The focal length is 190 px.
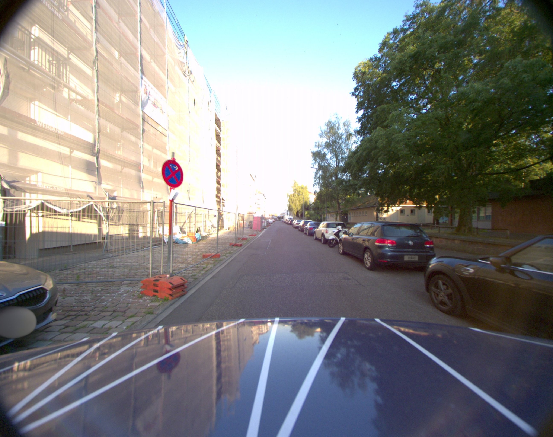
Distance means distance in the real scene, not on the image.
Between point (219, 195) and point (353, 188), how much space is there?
69.4ft

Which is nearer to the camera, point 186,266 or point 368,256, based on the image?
point 368,256

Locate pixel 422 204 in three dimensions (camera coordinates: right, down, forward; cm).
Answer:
(910, -99, 1219)

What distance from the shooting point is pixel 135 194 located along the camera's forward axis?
12031 mm

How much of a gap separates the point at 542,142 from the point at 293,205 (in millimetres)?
62481

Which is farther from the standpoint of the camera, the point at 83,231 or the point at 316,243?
the point at 316,243

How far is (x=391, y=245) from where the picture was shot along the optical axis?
518 cm

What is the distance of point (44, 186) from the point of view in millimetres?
7342

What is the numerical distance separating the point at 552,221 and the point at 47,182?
1996 cm

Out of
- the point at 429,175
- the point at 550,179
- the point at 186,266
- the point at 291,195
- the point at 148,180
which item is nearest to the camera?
the point at 186,266

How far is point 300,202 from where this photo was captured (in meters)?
78.7

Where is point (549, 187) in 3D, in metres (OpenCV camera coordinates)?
(11.02, -1.35, 7.89)

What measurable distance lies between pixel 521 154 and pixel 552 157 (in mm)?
6889

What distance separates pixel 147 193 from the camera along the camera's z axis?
42.9 ft

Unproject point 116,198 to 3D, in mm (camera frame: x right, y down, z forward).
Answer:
(-8787, -1230, 10607)

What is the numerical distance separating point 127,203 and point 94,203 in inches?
62.0

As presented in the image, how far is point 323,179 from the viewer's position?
2568 cm

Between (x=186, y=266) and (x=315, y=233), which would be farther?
(x=315, y=233)

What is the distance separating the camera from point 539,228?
51.0 feet

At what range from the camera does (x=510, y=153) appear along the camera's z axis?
48.9 feet

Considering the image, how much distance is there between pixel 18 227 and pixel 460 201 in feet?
58.3

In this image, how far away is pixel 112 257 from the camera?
801 centimetres

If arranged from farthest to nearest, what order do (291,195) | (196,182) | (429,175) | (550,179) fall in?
1. (291,195)
2. (196,182)
3. (429,175)
4. (550,179)
